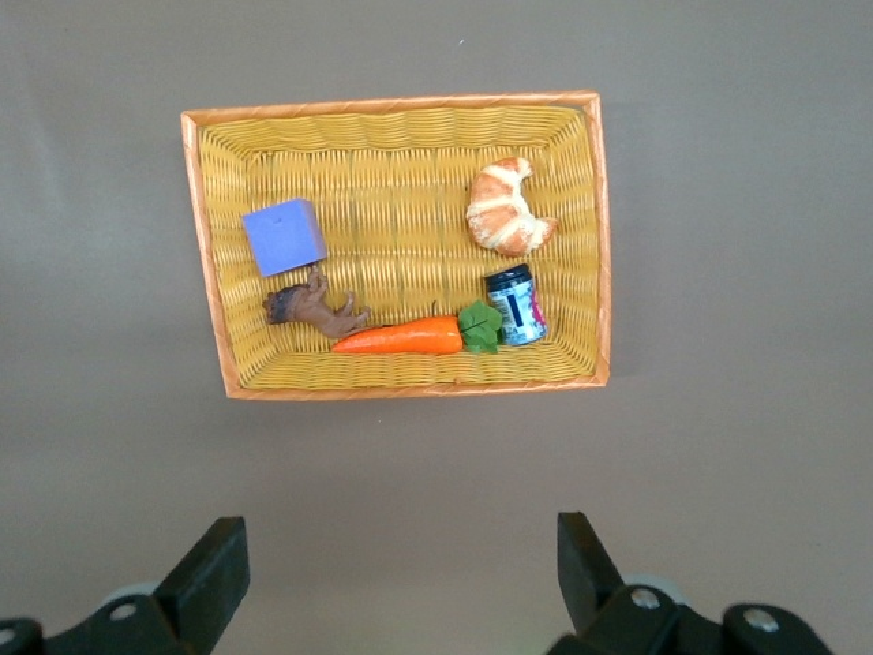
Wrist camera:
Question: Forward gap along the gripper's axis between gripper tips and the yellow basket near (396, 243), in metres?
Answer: 0.416 metres

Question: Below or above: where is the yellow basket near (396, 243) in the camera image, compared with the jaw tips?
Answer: Above

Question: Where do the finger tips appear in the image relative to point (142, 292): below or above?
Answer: Below

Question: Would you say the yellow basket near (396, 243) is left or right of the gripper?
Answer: Left

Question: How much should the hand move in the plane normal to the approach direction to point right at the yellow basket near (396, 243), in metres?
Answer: 0.032 metres to the left and 0.104 metres up

